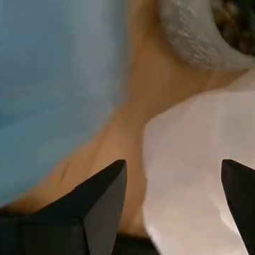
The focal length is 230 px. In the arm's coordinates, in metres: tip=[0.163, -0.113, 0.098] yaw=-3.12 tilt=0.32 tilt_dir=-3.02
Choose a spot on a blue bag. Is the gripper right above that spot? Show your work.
Blue bag: pixel (1, 92)
Spot straight below the gripper: (126, 115)
Offset right in the picture: about -0.093 m
Offset up in the picture: about 0.026 m
Picture right, in the arm's axes = (cos(yaw), sin(yaw)) = (cos(-3.12), sin(-3.12)) = (-1.000, -0.022)
Picture up, in the arm's axes = (-sin(yaw), cos(yaw)) = (0.022, -1.000)
Move = offset right * picture right + offset up * picture up = -0.093 * (-1.000, -0.022) + 0.026 * (0.022, -1.000) = (0.094, -0.024) m
Goal = tip + move = (0.163, -0.113) + (0.094, -0.024) = (0.257, -0.137) m
Distance to move = sqrt(0.094^2 + (-0.024)^2) = 0.097 m
Lined up (within 0.02 m)? 0.097 >= 0.02, so no
